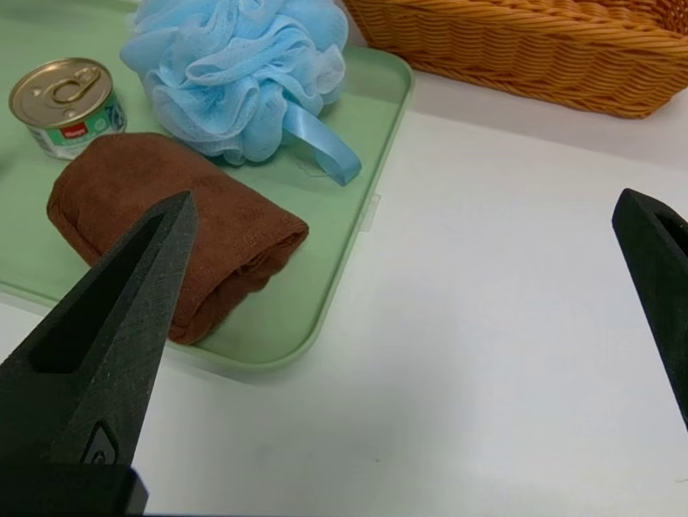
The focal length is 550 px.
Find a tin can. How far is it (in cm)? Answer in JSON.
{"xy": [63, 98], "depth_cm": 35.2}
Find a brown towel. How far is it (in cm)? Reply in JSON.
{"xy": [137, 167], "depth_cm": 29.0}
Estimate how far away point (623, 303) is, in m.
0.310
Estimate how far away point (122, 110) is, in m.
0.393
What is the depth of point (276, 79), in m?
0.301
